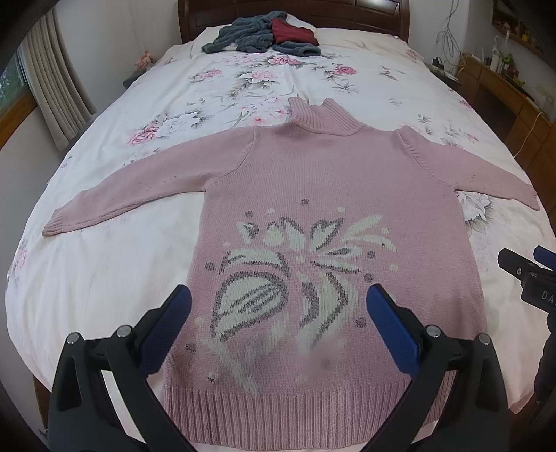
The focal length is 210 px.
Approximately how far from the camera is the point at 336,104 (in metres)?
0.469

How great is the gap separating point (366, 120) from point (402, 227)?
310mm

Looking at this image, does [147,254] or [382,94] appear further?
[382,94]

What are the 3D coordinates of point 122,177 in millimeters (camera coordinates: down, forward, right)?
(-109, 353, -331)

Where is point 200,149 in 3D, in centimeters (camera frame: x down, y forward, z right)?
(-16.2, 39.4, -15.9)

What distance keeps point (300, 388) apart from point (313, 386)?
0.049 ft

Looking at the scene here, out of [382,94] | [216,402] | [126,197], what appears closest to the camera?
[216,402]

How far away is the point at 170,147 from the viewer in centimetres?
40.0

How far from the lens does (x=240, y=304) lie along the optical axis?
0.230 m

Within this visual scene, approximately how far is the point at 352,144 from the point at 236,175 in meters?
0.242

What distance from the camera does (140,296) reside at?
0.235 metres

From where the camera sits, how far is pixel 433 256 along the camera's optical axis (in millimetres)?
246

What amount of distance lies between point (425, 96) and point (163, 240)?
0.879 m

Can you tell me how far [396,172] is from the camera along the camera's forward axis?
13.50 inches

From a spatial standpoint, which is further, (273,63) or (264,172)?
(273,63)

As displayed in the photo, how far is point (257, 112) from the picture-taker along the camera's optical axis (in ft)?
1.539

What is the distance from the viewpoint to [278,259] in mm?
265
